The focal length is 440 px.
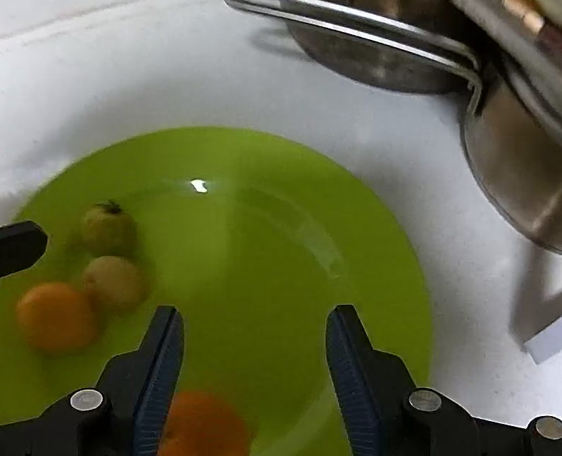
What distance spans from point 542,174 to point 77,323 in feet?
0.798

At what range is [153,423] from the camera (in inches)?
3.24

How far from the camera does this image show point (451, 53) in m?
0.242

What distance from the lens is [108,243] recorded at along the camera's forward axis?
19.9cm

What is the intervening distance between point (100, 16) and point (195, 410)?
36.0cm

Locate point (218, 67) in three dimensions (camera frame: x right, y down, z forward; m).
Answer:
(-0.046, -0.121, 0.312)

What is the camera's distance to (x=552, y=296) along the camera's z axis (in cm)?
22.2

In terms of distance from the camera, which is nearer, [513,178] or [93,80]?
[513,178]

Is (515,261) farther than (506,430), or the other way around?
(515,261)

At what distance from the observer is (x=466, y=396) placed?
192mm

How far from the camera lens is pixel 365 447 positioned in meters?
0.079

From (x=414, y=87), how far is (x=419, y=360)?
0.200 m

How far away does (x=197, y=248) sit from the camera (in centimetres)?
22.3

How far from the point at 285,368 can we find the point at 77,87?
252mm

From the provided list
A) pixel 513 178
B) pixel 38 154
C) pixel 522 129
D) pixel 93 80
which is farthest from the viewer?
pixel 93 80

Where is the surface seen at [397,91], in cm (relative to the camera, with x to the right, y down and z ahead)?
(8.7, -9.9, 30.4)

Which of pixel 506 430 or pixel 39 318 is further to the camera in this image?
pixel 39 318

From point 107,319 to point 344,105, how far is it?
8.13 inches

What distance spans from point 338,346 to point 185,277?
0.399ft

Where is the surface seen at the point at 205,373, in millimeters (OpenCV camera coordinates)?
(-33, 66, 189)

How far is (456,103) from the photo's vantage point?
1.002 feet

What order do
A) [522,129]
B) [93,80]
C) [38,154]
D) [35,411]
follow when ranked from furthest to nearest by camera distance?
[93,80]
[38,154]
[522,129]
[35,411]

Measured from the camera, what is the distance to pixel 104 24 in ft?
1.125
